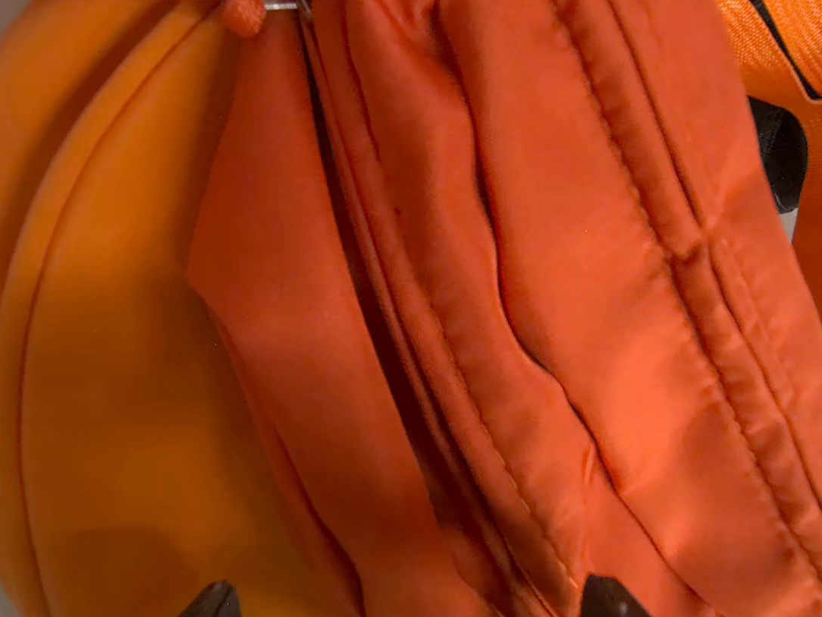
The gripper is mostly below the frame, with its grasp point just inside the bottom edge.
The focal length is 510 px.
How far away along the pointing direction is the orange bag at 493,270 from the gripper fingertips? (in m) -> 0.028
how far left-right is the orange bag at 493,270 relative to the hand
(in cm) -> right: 1.7
